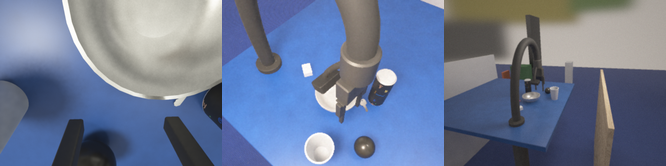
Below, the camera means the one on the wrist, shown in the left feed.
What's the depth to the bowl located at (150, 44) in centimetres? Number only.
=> 14
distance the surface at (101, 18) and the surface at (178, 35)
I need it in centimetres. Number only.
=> 7
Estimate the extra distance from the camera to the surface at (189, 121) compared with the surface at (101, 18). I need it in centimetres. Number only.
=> 6
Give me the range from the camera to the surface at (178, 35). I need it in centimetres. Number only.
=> 13
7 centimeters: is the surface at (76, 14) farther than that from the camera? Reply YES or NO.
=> YES
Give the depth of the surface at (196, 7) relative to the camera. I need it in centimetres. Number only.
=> 12
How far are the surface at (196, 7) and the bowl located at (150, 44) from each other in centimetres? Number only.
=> 5
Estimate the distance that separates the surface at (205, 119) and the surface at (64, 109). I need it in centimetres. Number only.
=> 17
